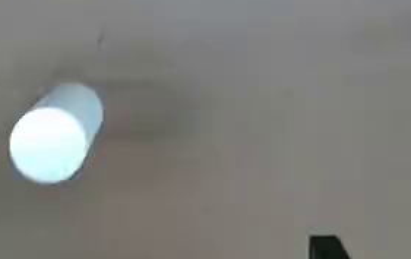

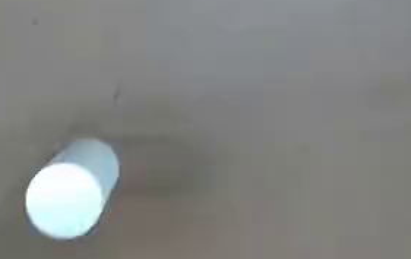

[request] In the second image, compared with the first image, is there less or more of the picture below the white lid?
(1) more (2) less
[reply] (2)
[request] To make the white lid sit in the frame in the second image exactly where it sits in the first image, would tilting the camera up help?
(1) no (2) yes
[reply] (1)
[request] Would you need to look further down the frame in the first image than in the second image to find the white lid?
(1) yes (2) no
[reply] (2)
